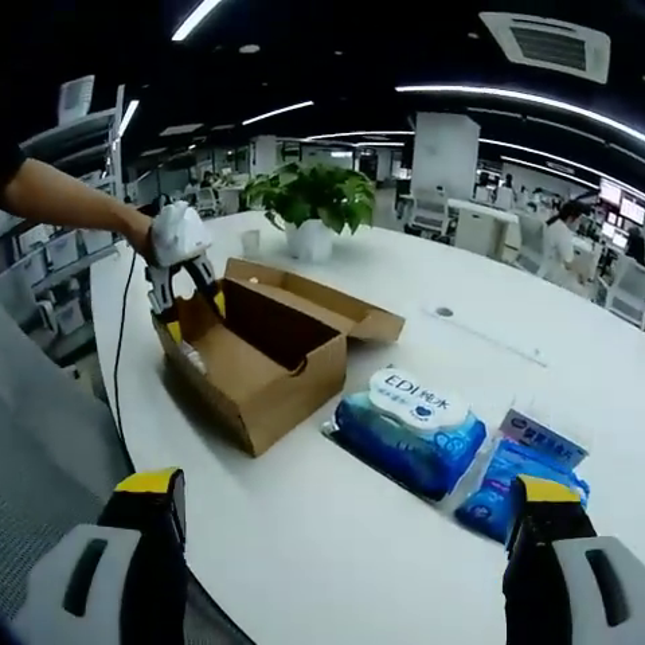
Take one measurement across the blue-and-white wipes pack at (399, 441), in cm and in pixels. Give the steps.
Real span ≈ 10.3 cm
Edges: (381, 471), (433, 387)
Span in pixels = √((433 - 381)² + (471 - 387)²) = 99 px
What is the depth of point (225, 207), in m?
5.06
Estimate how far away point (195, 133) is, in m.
4.25
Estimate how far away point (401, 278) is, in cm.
72.0
